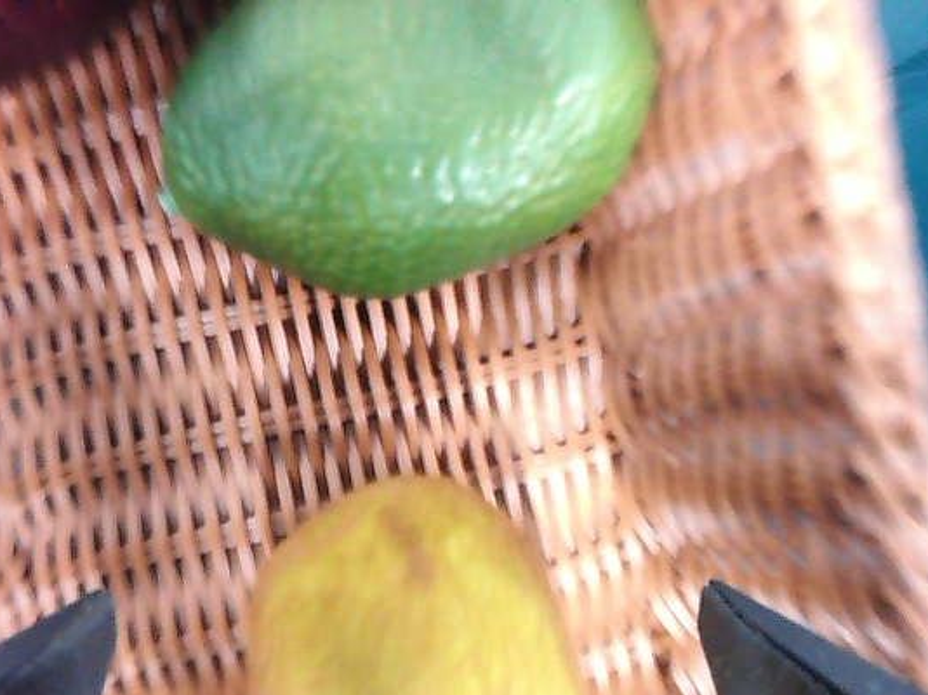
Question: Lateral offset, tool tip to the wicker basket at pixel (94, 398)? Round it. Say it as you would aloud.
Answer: Left: seven centimetres

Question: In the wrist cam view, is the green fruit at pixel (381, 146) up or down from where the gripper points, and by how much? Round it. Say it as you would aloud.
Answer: Up: seven centimetres

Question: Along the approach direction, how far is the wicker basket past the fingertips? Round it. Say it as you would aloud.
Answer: Six centimetres

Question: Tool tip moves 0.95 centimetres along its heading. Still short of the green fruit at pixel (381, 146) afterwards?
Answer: Yes

